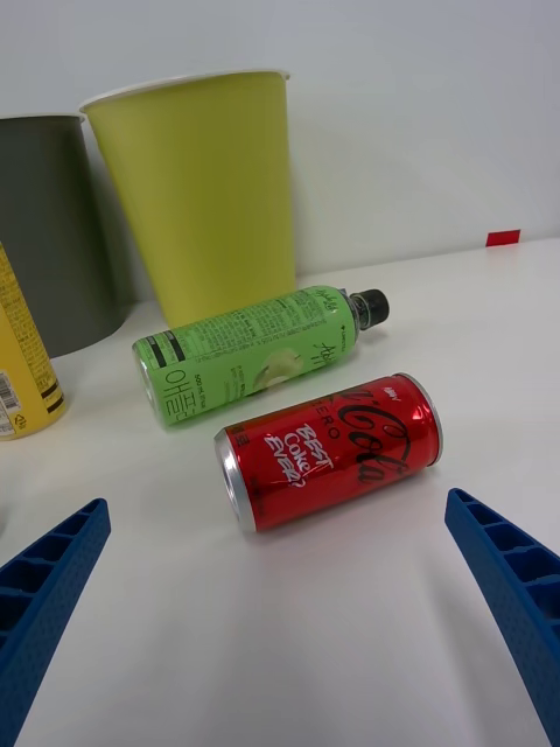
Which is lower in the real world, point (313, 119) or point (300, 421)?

Point (300, 421) is lower.

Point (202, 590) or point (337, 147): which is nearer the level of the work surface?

Point (202, 590) is lower.

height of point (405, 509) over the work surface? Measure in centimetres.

It's 0.0 cm up.

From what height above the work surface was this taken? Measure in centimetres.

The camera is at 17.2 cm.

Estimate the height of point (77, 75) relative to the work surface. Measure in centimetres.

Its height is 27.3 cm.

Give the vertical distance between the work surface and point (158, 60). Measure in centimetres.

It's 27.3 cm up.

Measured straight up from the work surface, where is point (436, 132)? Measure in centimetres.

Its height is 15.1 cm.

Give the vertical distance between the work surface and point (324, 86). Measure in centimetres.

It's 22.0 cm up.

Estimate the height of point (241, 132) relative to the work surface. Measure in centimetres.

Its height is 18.3 cm.

